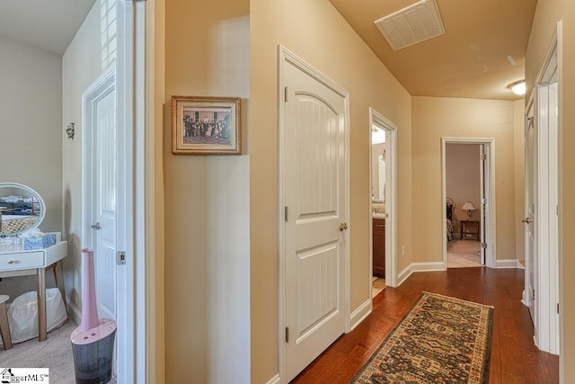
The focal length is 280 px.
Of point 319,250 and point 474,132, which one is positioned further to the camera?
point 474,132

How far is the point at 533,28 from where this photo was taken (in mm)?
2393

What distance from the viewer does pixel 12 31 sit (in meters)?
2.40

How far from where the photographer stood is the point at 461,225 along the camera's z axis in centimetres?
693

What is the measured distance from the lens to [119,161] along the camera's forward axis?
1.28 metres

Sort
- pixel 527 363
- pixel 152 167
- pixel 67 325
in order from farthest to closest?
pixel 67 325 → pixel 527 363 → pixel 152 167

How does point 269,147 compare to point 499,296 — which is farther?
point 499,296

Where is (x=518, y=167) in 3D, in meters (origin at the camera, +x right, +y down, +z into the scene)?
(3.60, -0.38, 4.35)

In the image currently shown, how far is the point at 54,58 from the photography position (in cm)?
272

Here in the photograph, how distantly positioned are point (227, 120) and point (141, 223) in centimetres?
64

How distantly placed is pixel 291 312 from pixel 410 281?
2627 millimetres

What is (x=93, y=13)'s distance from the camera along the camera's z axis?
218cm

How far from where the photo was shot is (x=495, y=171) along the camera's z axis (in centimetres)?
438

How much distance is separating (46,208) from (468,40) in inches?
171

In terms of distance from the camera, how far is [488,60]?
313 centimetres

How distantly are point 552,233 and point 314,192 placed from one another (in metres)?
1.83

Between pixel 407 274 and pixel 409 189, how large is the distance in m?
1.22

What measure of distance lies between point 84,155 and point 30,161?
2.51 feet

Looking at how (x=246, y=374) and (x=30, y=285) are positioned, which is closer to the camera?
(x=246, y=374)

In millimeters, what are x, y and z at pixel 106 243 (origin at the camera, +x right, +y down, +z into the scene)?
(-1399, 396, 2160)

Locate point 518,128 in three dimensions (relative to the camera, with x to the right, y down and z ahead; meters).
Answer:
(3.60, -0.99, 4.35)

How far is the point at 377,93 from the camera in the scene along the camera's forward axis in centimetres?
307

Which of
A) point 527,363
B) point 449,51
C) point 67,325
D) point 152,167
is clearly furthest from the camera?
point 449,51
